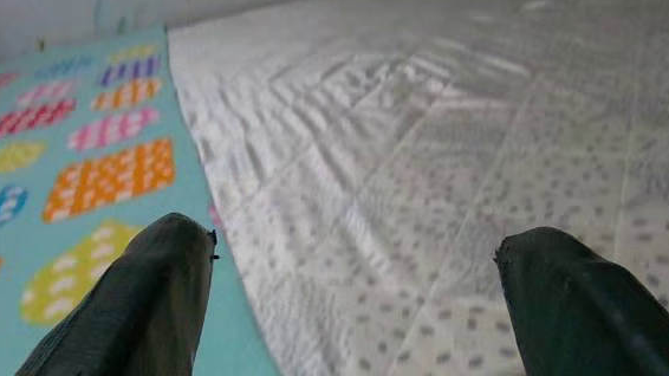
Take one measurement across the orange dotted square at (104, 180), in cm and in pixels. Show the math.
Physical size ≈ 13.9 cm
Endpoints: (49, 197), (173, 161)
Size in pixels = √((173 - 49)² + (197 - 161)²) = 129 px
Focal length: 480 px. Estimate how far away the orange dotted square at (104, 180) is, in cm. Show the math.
Depth = focal length · physical size / size in pixels = 480 · 13.9 / 129 = 51.7 cm
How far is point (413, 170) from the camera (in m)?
0.446
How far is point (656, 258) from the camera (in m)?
0.303
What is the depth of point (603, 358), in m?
0.067
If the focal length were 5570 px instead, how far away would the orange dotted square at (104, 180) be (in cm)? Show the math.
Depth = focal length · physical size / size in pixels = 5570 · 13.9 / 129 = 600.2 cm
